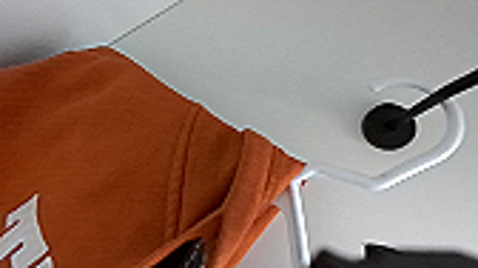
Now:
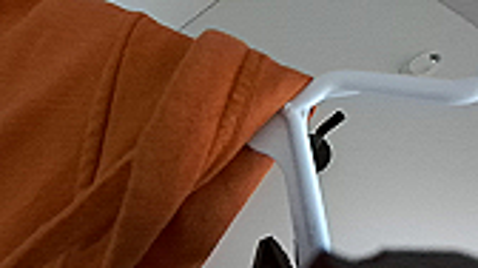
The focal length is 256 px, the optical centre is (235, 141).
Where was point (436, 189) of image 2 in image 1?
out of view
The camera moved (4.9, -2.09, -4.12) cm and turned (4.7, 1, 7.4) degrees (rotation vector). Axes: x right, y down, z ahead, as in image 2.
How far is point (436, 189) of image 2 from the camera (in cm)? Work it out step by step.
In image 1: out of view, so can't triangulate
Depth by eye ≈ 26.3 cm
